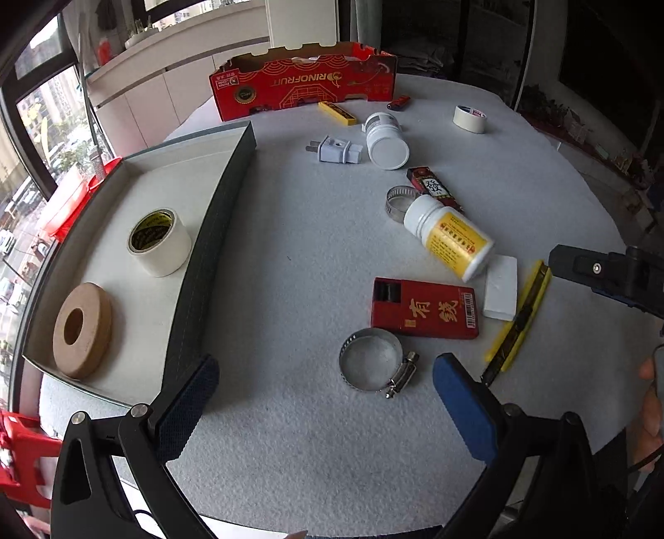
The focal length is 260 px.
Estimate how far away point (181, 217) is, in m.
0.204
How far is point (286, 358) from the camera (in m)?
0.141
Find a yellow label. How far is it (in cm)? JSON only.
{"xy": [450, 236], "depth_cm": 14.4}
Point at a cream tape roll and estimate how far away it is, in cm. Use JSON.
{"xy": [159, 243], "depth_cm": 14.8}
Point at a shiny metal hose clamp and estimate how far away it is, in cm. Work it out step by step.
Position in the image: (371, 360)
Endpoints: (354, 388), (396, 337)
Size in the image = √((396 - 354)² + (388 - 337)²) = 66 px
Actual size ≈ 3.7 cm
Depth = focal length × actual size / size in the image = 260 × 3.7 / 66 = 14.6 cm
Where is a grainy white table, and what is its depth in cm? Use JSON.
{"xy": [290, 257], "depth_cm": 17.8}
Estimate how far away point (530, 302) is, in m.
0.141
